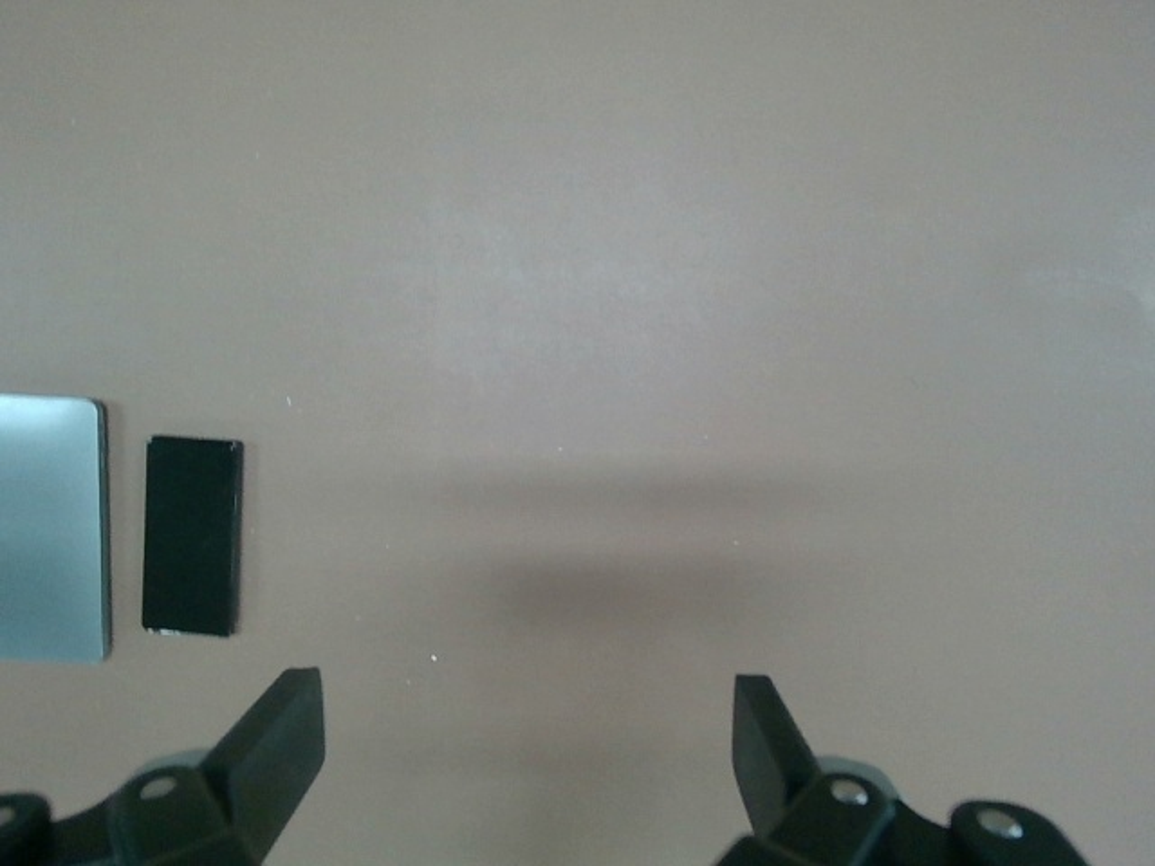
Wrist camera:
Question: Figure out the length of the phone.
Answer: ~15.6cm.

